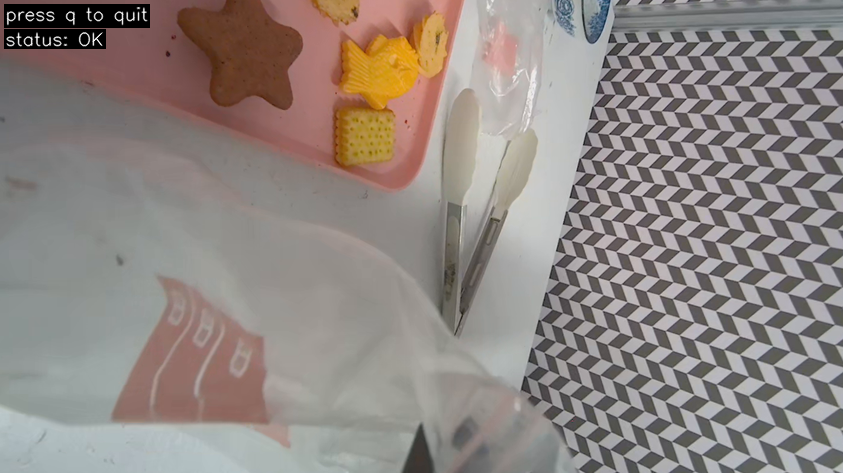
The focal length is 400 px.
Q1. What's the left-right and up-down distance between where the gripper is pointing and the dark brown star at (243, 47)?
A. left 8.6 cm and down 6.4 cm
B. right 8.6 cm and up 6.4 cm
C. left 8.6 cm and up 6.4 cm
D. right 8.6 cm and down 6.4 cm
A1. C

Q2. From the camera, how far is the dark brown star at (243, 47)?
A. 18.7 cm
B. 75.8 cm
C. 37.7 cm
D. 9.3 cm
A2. A

